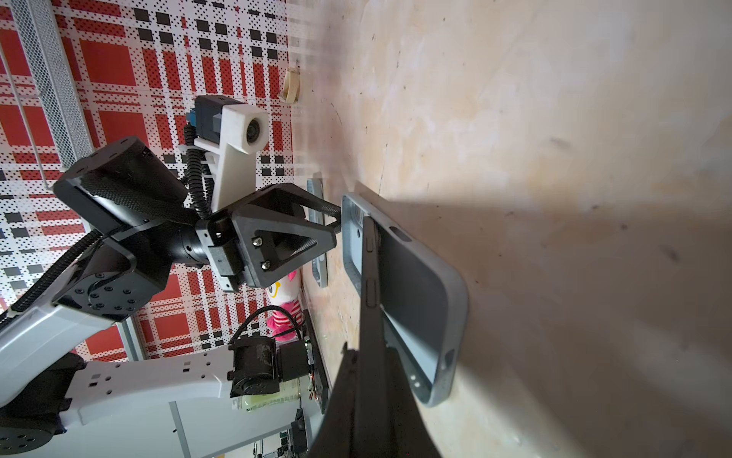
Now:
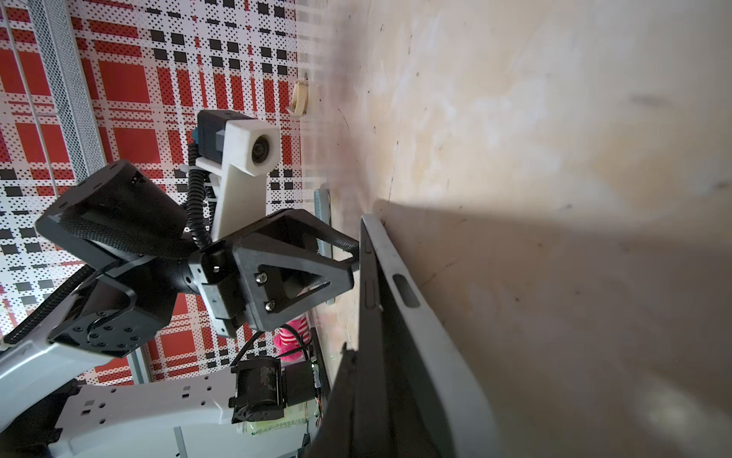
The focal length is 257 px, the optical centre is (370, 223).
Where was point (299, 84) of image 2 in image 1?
[291, 71]
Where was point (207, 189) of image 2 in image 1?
moved
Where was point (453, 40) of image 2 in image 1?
[433, 65]
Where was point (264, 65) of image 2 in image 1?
[254, 49]
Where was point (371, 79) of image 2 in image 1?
[363, 82]
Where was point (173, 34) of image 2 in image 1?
[158, 14]
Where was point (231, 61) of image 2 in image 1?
[220, 43]
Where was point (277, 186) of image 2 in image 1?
[268, 172]
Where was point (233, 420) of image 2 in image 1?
[232, 394]
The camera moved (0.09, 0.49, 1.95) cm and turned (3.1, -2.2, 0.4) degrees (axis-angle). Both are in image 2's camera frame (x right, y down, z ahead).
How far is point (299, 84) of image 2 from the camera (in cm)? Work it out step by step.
In image 1: (291, 71)
Lens distortion: small, but non-square pixels can throw off triangulation
Depth by eye ≈ 44.0 cm
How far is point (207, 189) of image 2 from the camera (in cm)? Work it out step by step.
In image 1: it moved, so can't triangulate
Depth by eye ≈ 19.7 cm
